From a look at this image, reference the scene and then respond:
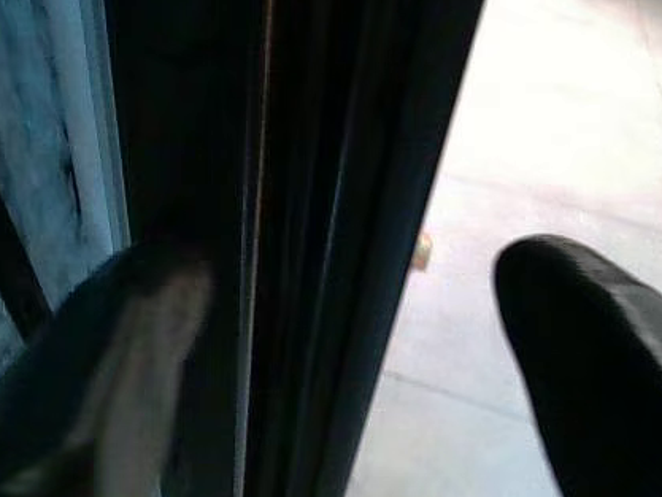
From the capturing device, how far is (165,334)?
0.078m

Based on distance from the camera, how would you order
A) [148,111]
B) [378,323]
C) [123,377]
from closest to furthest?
[123,377] → [148,111] → [378,323]

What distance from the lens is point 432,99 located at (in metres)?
0.100

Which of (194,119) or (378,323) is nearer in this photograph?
(194,119)

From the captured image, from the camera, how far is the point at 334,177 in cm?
11.0

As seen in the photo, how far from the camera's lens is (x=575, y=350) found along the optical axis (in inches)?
3.22

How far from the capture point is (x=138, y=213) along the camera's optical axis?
0.108 meters

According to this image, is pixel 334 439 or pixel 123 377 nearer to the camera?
pixel 123 377

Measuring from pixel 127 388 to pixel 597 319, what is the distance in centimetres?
5.4

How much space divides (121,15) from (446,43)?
0.154ft

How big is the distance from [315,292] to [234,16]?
0.062m

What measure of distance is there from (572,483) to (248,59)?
0.070m

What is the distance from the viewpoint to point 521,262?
9.9 centimetres

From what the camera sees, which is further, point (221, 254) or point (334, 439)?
point (334, 439)

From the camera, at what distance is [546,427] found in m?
0.090

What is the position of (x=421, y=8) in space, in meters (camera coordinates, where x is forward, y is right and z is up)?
(0.089, 0.013, 0.034)

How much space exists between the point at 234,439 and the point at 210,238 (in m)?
0.068

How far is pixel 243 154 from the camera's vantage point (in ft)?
0.329

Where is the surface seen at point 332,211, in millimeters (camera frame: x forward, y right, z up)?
(116, 0, 7)

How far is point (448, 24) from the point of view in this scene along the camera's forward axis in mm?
91

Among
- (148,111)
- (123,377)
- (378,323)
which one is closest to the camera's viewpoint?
(123,377)

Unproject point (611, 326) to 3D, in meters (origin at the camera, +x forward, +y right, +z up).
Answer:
(0.075, 0.032, -0.009)

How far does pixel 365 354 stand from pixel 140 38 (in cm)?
9.0
